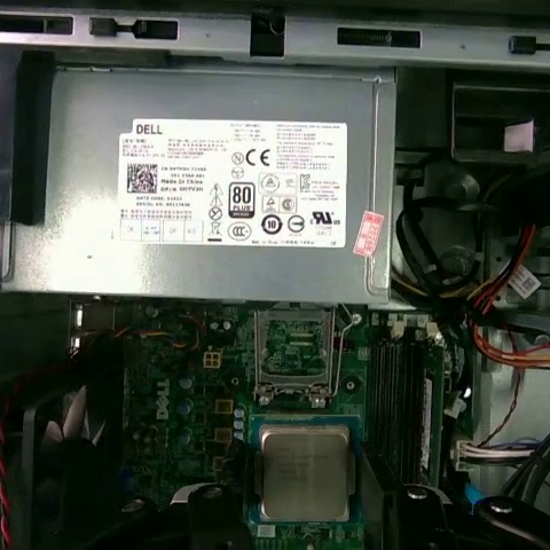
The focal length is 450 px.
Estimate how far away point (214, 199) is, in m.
0.154
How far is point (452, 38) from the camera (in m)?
0.147
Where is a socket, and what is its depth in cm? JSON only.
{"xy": [297, 350], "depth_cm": 29.7}
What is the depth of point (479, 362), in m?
0.309
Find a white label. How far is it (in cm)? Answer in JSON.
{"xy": [224, 185], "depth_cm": 15.5}
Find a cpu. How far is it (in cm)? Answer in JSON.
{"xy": [305, 470], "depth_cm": 15.1}
